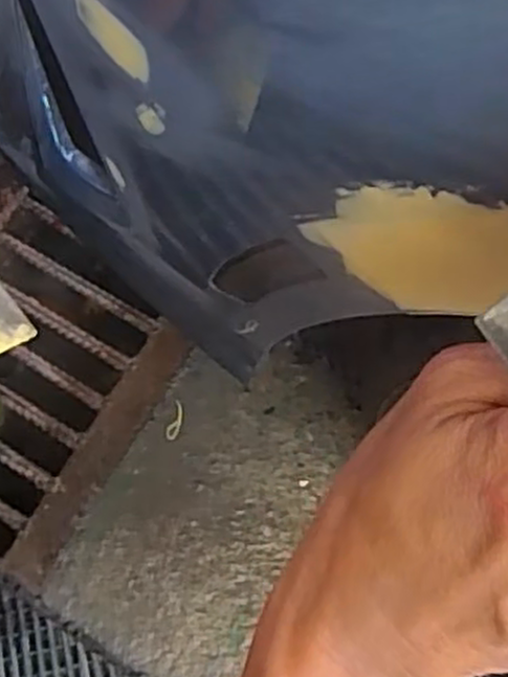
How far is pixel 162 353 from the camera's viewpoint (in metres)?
0.837

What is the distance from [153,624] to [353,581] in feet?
1.980

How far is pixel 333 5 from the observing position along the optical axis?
22.8cm

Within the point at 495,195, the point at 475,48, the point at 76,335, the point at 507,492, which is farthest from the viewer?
the point at 76,335

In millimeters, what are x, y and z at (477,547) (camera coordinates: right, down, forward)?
(51, 48, 186)

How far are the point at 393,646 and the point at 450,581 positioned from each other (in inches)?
1.30

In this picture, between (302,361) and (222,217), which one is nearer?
(222,217)

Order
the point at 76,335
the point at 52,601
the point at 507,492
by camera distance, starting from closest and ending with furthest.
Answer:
the point at 507,492 → the point at 52,601 → the point at 76,335

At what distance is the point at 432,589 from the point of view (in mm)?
198

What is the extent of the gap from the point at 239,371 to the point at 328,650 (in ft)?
1.377

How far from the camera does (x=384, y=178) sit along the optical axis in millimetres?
271

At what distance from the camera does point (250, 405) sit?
833 mm

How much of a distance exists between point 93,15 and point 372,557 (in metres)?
0.250

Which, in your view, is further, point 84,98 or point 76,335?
point 76,335

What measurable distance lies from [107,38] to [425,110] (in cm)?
16.1

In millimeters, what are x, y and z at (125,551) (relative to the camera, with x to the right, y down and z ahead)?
(-132, 216, 781)

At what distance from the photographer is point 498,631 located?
0.647 ft

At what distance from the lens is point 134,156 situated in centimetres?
42.3

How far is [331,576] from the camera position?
0.725 feet

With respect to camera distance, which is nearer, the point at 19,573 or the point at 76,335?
the point at 19,573

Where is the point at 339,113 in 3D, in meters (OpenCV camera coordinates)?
(0.028, -0.075, 0.260)

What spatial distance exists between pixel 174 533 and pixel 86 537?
0.292 ft

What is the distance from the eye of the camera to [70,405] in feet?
2.985
